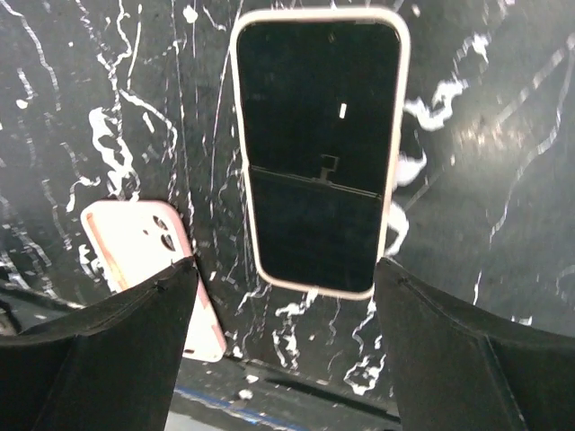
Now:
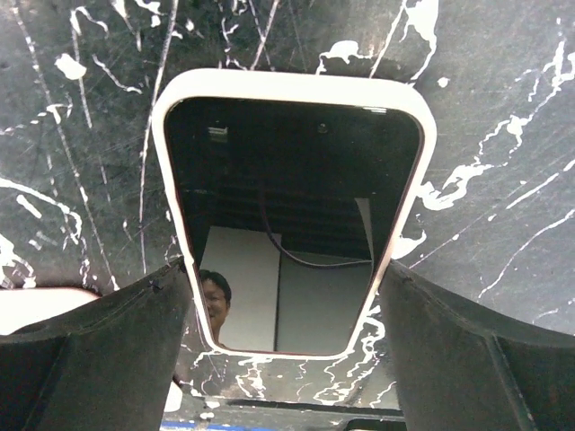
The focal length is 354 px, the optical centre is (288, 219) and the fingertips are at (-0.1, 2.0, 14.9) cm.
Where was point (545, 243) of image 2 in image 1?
[540, 172]
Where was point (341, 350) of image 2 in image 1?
[368, 287]
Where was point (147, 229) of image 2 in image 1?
[218, 144]
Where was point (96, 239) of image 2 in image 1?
[183, 153]
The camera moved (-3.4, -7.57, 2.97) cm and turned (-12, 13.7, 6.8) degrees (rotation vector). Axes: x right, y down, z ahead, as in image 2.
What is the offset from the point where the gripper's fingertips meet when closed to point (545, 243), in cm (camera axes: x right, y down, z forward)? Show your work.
In image 1: (540, 172)
Lens distortion: small
With the camera's turn undone = (540, 172) rotated by (12, -13.7, -6.8) degrees = (428, 81)
Shift in y = 81 - 243 = -162 px
Pixels from centre = 81 - 219 = -138 px
Depth = (focal length * move down - pixels from centre * move ahead) / shift = (354 * (-7.57) - (-138) * 2.97) / (-162) = (-2679.78 - (-409.86)) / (-162) = -2269.92 / (-162) = 14.0 cm
Right of the camera ≈ 10.4 cm
Down from the camera ≈ 1.0 cm
From the fingertips = (right, down, depth) - fingertips = (10.4, 1.0, 14.0) - (-0.1, 2.0, 14.9) = (10.5, -1.0, -0.9) cm
Would the fingertips close on that exact spot? no
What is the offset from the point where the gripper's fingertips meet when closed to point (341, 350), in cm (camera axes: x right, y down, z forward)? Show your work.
In image 1: (368, 287)
Lens distortion: small
With the camera's turn undone = (368, 287) rotated by (12, -13.7, -6.8) degrees = (284, 207)
Shift in y = 207 - 350 = -143 px
Pixels from centre = 207 - 219 = -12 px
Depth = (focal length * move down - pixels from centre * move ahead) / shift = (354 * (-7.57) - (-12) * 2.97) / (-143) = (-2679.78 - (-35.64)) / (-143) = -2644.14 / (-143) = 18.5 cm
Right of the camera = (x - centre x) * depth / focal length = (341 - 288) * 18.5 / 354 = 2.8 cm
Down from the camera = (y - centre y) * depth / focal length = (350 - 219) * 18.5 / 354 = 6.8 cm
From the fingertips = (right, down, depth) - fingertips = (2.8, 6.8, 18.5) - (-0.1, 2.0, 14.9) = (2.9, 4.8, 3.6) cm
Would the fingertips close on that exact spot? no
